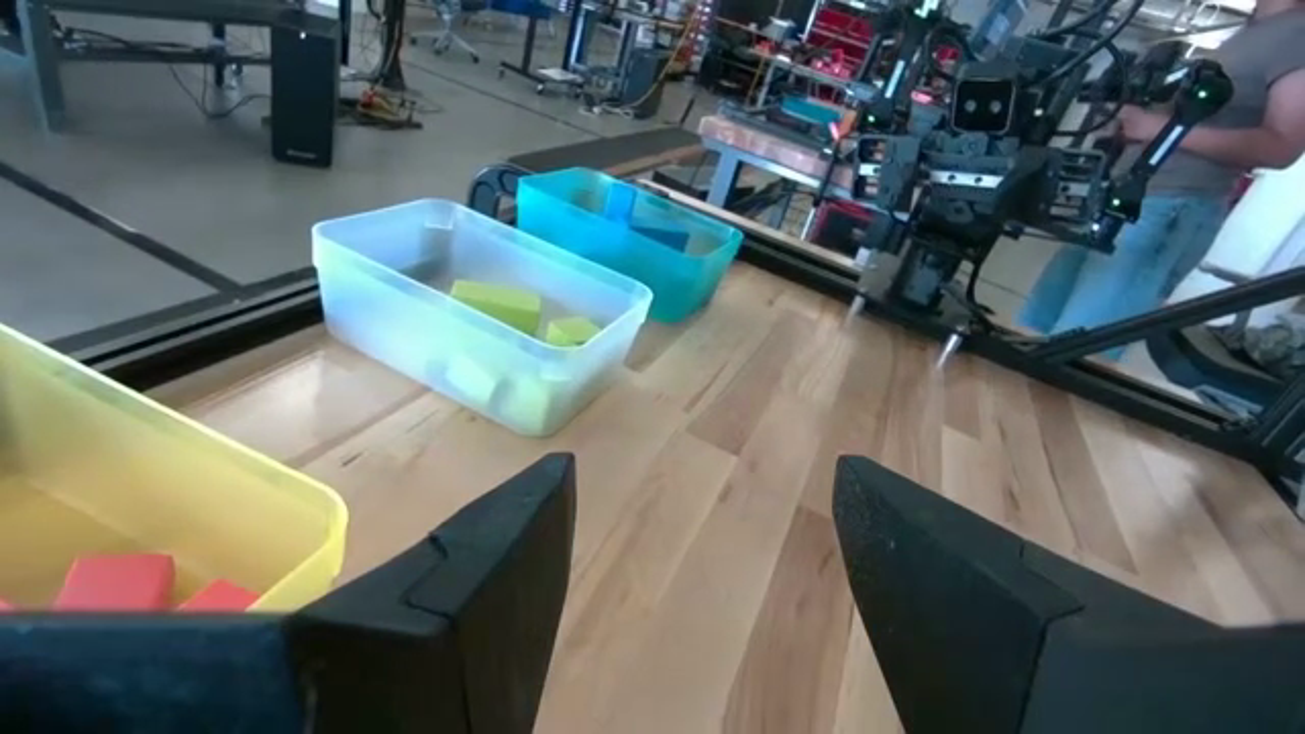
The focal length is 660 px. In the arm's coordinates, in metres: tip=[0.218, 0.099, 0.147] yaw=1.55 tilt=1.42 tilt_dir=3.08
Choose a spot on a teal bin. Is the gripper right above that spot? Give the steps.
Teal bin: pixel (659, 255)
Going straight down, the gripper lands: below the picture
Gap right in the picture ≈ 0.019 m
Gap up in the picture ≈ 0.430 m
Picture right, in the arm's axes = (cos(yaw), sin(yaw)) = (cos(1.55), sin(1.55)) = (0.021, 1.000)
Picture up, in the arm's axes = (-sin(yaw), cos(yaw)) = (-1.000, 0.021)
Move = gap right × picture right + gap up × picture up = 0.019 × (0.021, 1.000) + 0.430 × (-1.000, 0.021) = (-0.430, 0.028) m
New position = tip + move = (0.218, 0.099) + (-0.430, 0.028) = (-0.212, 0.127) m
Length of the move = √((-0.430)² + 0.028²) = 0.431 m
Lined up (within 0.02 m)? 0.431 ≥ 0.02, so no
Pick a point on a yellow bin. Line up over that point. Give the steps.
Yellow bin: pixel (125, 480)
Going straight down, the gripper lands: below the picture
Gap right in the picture ≈ -0.185 m
Gap up in the picture ≈ 0.114 m
Picture right, in the arm's axes = (cos(yaw), sin(yaw)) = (cos(1.55), sin(1.55)) = (0.021, 1.000)
Picture up, in the arm's axes = (-sin(yaw), cos(yaw)) = (-1.000, 0.021)
Move = gap right × picture right + gap up × picture up = -0.185 × (0.021, 1.000) + 0.114 × (-1.000, 0.021) = (-0.118, -0.183) m
New position = tip + move = (0.218, 0.099) + (-0.118, -0.183) = (0.100, -0.084) m
Length of the move = √((-0.118)² + (-0.183)²) = 0.218 m
Lined up before moving (within 0.02 m)? 0.218 ≥ 0.02, so no
